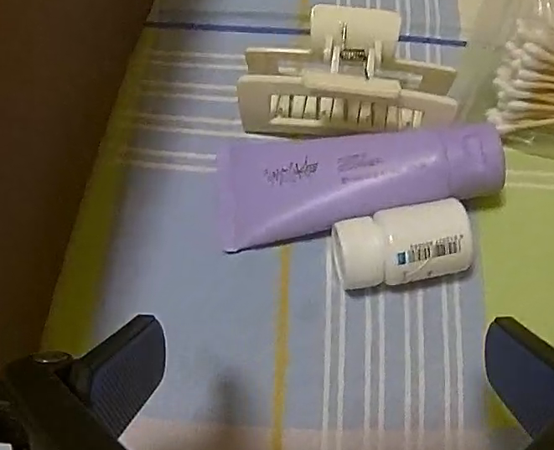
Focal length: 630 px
Distance of the spot at 306,191 from camera < 50 centimeters? Reply YES or NO. YES
At what distance from the camera does the spot at 18,284 appear, in centimetres? Digits only. 19.6
So how far away from us is the spot at 549,381 in this picture, in centimetres? Digits only. 10.4
